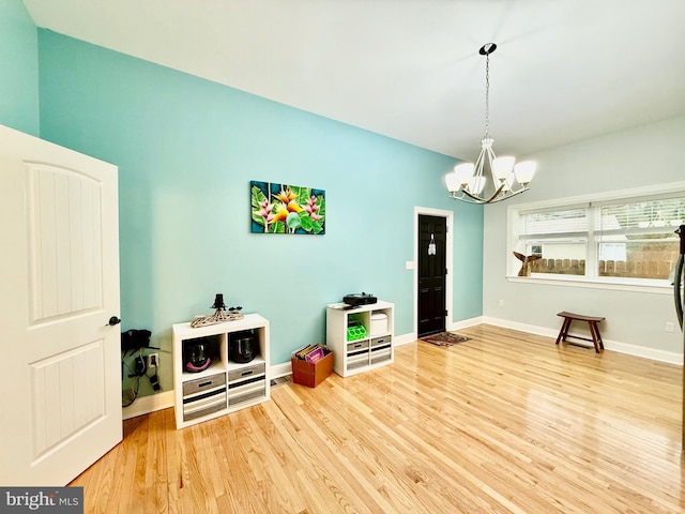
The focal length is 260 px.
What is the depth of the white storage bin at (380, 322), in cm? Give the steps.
Edges: (378, 312), (378, 335)
Physical span ~ 27.2 cm
Span in pixels = 335 - 312 = 23 px
Depth = focal length * physical span / span in pixels = 260 * 27.2 / 23 = 307.5 cm
